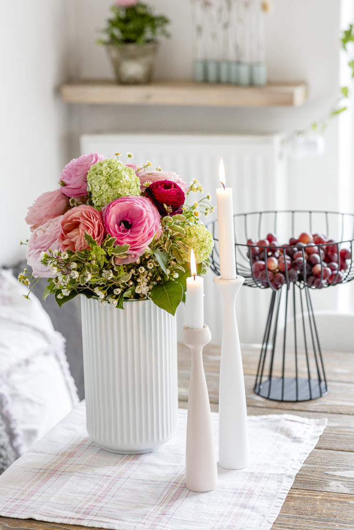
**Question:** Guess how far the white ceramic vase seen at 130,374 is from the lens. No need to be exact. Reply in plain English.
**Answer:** The depth of the white ceramic vase seen at 130,374 is 1.4 meters.

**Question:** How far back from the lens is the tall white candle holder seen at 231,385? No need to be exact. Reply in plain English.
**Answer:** The z-distance from the camera to the tall white candle holder seen at 231,385 is 1.3 meters.

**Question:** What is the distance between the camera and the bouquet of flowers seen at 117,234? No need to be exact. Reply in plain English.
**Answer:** The image puts the bouquet of flowers seen at 117,234 at a depth of 1.3 meters.

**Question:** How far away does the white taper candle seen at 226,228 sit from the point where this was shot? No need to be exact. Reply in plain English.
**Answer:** By my estimate, the white taper candle seen at 226,228 is 1.3 meters from the camera.

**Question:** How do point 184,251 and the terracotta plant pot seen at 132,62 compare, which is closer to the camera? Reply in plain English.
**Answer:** Between point 184,251 and the terracotta plant pot seen at 132,62, the lens is nearest to point 184,251.

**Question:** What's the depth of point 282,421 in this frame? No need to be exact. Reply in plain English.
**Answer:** The camera depth at point 282,421 is 1.5 meters.

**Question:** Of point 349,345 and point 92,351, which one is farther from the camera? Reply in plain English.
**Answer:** Of point 92,351 and point 349,345, the one with the larger depth is point 349,345.

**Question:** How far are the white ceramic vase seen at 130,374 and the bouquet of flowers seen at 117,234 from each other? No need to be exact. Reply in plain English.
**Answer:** The 3D distance between the white ceramic vase seen at 130,374 and the bouquet of flowers seen at 117,234 comes to 0.2 meters.

